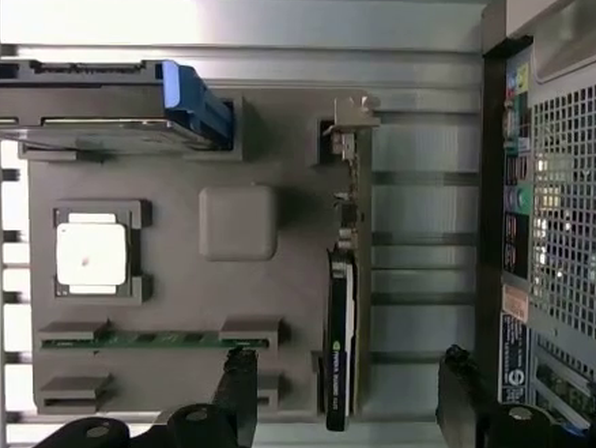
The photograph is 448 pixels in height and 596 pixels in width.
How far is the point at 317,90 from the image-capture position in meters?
0.338

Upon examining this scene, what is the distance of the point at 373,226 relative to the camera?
1.151 feet

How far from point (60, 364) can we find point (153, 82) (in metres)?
0.234

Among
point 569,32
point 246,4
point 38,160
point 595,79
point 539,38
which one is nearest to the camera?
point 595,79

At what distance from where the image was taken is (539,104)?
278 mm

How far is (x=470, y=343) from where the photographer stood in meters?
0.353

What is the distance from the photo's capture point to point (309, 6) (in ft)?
1.116

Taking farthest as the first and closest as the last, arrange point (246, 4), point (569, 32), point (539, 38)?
point (246, 4)
point (539, 38)
point (569, 32)

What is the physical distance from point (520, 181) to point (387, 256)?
3.80 inches

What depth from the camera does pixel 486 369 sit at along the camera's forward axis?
339 mm

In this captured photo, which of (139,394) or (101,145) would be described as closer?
(101,145)

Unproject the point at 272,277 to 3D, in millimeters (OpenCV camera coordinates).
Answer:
(-16, 34, 348)

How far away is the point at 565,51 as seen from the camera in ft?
0.839

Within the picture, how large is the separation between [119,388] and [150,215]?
0.113m

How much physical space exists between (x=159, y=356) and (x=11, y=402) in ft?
0.349

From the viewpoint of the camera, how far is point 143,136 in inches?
9.18

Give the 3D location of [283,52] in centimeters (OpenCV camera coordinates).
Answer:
(-0.9, -11.1, 34.3)

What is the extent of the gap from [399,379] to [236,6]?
267 mm

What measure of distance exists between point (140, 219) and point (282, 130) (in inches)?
4.09

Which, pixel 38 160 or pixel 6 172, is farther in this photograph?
pixel 6 172

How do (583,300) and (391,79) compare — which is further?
(391,79)

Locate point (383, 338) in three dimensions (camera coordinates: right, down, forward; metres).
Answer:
(0.057, 0.076, 0.356)

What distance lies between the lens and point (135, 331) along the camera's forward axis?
349 millimetres
